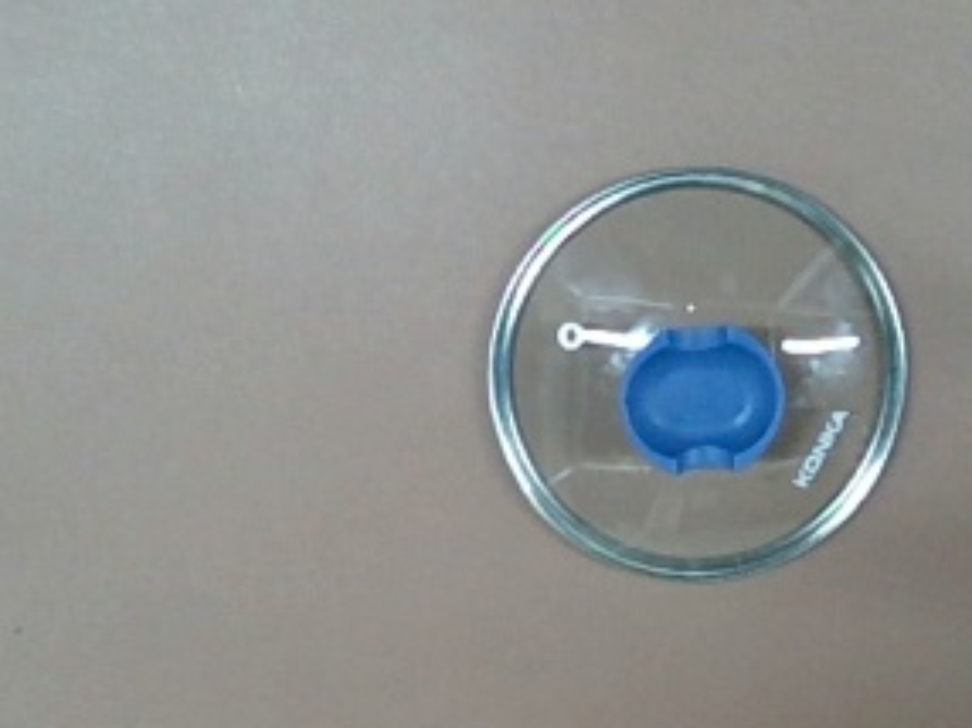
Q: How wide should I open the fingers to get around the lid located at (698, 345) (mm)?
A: 173 mm
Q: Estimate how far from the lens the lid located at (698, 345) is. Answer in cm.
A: 49.5 cm
